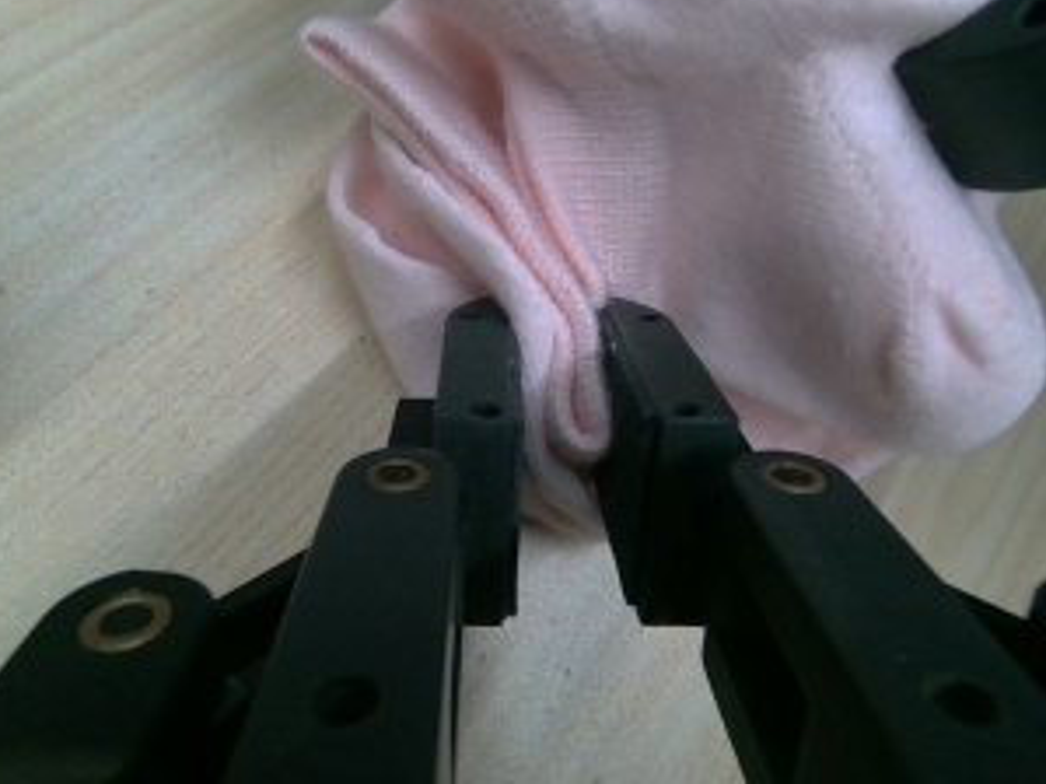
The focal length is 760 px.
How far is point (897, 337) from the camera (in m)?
0.078
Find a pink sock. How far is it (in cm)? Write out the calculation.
Pixel: (736, 169)
Opposite edges: (349, 258), (944, 168)
Size in pixels = sqrt((944 - 349)^2 + (258 - 168)^2) = 602 px
Physical size ≈ 6.7 cm
Depth = focal length * physical size / size in pixels = 760 * 6.7 / 602 = 8.5 cm
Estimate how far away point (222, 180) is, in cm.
11.2
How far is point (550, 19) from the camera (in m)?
0.075
